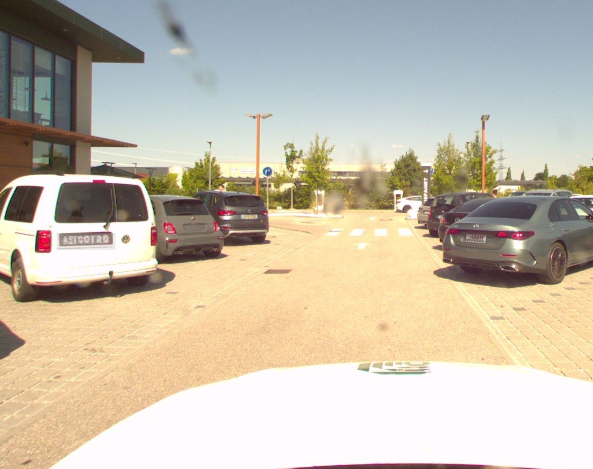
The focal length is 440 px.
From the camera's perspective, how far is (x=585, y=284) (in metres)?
6.56

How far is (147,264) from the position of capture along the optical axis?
7.64m

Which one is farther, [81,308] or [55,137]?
[55,137]

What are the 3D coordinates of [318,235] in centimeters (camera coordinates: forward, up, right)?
(1770, -2, 100)

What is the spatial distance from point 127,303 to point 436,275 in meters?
5.04

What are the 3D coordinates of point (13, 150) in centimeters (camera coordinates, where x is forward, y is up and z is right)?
(2118, 358, -1147)

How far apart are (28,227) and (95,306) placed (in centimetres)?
151

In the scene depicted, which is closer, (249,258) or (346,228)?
(249,258)

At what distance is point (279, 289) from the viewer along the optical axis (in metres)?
7.58

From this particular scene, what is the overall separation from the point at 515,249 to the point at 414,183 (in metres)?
37.4

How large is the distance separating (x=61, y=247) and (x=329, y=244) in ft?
26.8

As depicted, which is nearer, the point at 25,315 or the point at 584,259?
the point at 25,315

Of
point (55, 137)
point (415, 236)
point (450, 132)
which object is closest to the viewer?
point (415, 236)

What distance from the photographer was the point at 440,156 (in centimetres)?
2619

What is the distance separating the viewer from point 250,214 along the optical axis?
13749mm

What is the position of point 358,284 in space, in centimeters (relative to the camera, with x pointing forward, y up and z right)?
(763, -84, 111)

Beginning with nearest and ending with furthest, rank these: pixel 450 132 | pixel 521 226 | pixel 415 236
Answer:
pixel 521 226
pixel 415 236
pixel 450 132

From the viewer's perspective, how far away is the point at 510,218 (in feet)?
22.7

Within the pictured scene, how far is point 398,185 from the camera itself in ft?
132

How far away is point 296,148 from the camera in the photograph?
40.8 m

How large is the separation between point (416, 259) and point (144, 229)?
572 centimetres

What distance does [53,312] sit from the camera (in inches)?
262

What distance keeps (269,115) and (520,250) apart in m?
21.1
